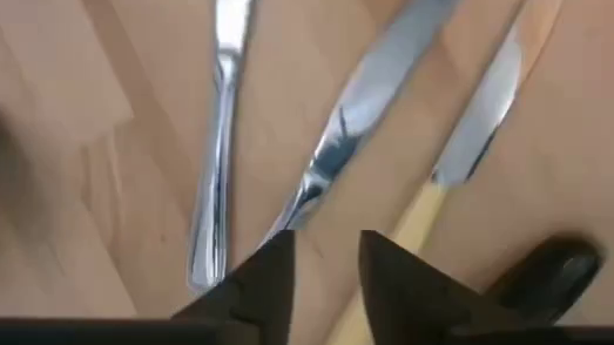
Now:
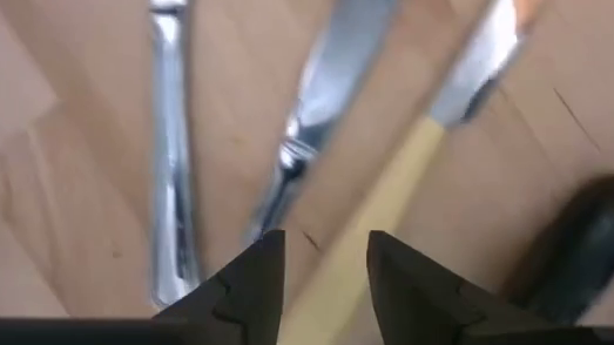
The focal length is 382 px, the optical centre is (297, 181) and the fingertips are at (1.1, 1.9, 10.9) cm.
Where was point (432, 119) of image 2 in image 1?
[436, 184]
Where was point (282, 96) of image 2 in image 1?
[310, 131]
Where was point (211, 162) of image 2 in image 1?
[246, 174]
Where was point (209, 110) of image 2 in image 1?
[248, 133]
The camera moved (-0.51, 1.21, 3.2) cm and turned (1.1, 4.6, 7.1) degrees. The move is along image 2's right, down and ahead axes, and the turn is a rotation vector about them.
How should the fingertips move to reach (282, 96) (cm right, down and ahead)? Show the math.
Same point in image 1: (310, 131)
Lens distortion: small
Corrected for the turn = (310, 131) rotated by (-1.1, -4.6, -7.1) degrees = (274, 139)
Disparity in y = 139 - 96 = 43 px
Pixels from centre = 139 - 181 = -42 px
Depth = (focal length × move down - pixels from centre × move ahead) / disparity = (382 × 1.21 - (-42) × 3.2) / 43 = (462.22 - (-134.4)) / 43 = 596.62 / 43 = 13.9 cm
Right of the camera = (x - centre x) × depth / focal length = (282 - 297) × 13.9 / 382 = -0.5 cm
Down from the camera = (y - centre y) × depth / focal length = (96 - 181) × 13.9 / 382 = -3.1 cm
Offset = (right, down, depth) - fingertips = (-0.5, -3.1, 13.9) - (1.1, 1.9, 10.9) = (-1.6, -5.0, 3.0) cm
Between the fingers? no
